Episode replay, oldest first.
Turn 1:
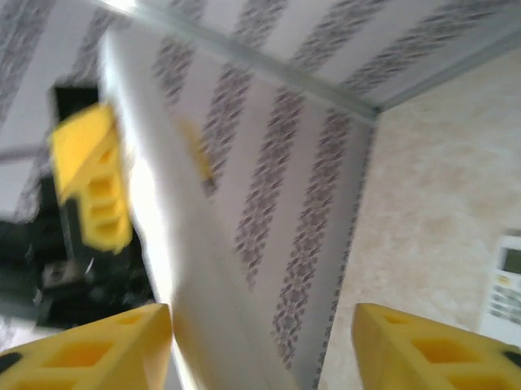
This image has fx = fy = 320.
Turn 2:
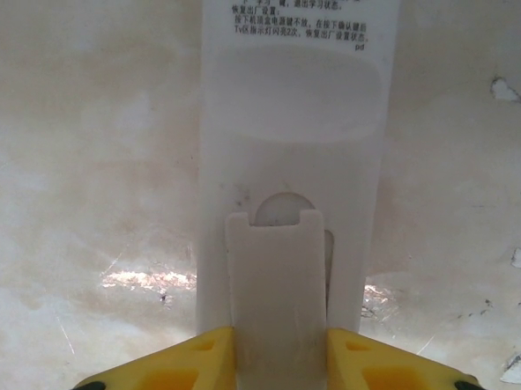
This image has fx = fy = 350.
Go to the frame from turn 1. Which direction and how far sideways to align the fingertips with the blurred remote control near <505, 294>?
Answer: 27.7 cm to the right
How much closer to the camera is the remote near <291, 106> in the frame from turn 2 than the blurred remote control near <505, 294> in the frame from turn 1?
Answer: 27.4 cm
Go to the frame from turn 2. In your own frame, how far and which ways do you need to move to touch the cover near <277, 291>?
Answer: 0.1 cm to the left, 1.5 cm up, 0.3 cm forward
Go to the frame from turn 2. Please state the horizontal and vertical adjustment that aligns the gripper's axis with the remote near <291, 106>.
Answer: 0.3 cm to the right, 6.0 cm up
